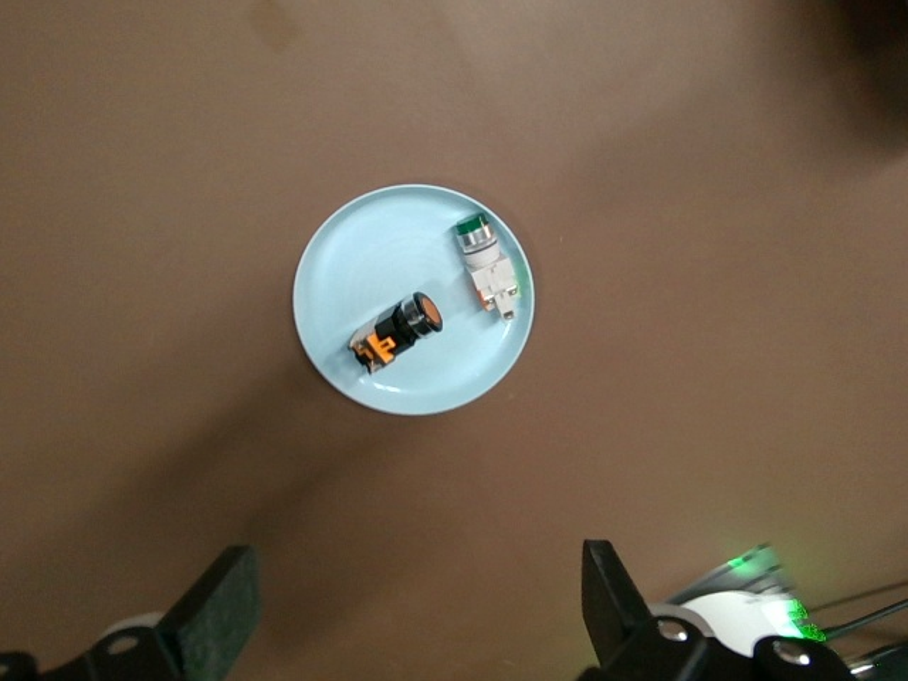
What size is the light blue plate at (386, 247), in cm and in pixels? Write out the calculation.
Actual size: about 18.3 cm
Opposite edges: (294, 299), (532, 299)
Size in the image = 532 - 294 = 238 px
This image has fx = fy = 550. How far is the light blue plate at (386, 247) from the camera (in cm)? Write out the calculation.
Distance = focal length * actual size / size in the image = 550 * 18.3 / 238 = 42.3 cm
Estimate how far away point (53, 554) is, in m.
0.487
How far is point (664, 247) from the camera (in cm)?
44.3
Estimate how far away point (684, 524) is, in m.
0.550
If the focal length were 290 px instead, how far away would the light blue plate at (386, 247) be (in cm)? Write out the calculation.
Distance = focal length * actual size / size in the image = 290 * 18.3 / 238 = 22.3 cm
